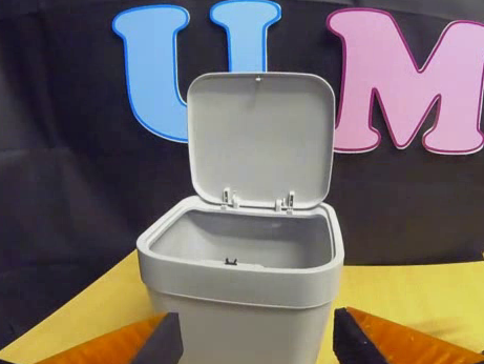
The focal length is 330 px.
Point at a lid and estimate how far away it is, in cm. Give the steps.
Pixel: (261, 112)
Endpoints: (188, 140), (333, 140)
Span in pixels = 333 - 188 = 145 px
True span ≈ 20.1 cm
Depth = focal length * true span / span in pixels = 330 * 20.1 / 145 = 45.7 cm
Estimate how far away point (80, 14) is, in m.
0.606
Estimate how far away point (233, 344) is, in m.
0.311
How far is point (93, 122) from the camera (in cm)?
69.8
